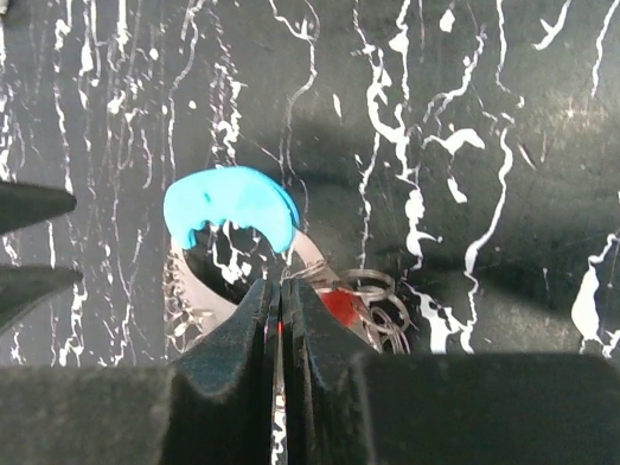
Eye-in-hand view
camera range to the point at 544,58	17.0cm
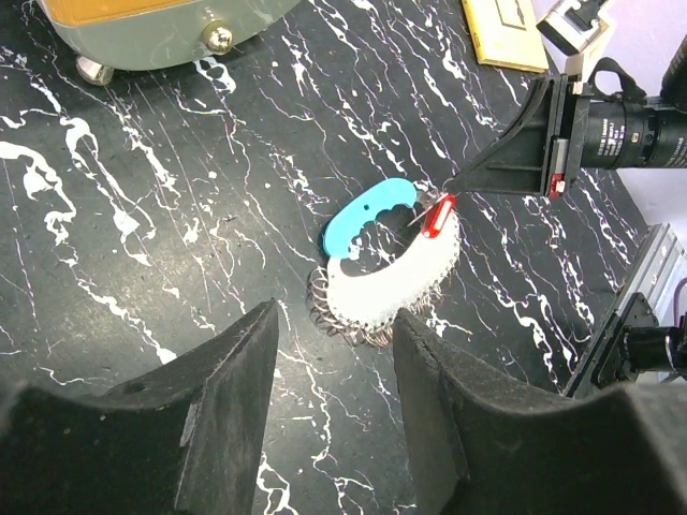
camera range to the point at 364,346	39.4cm
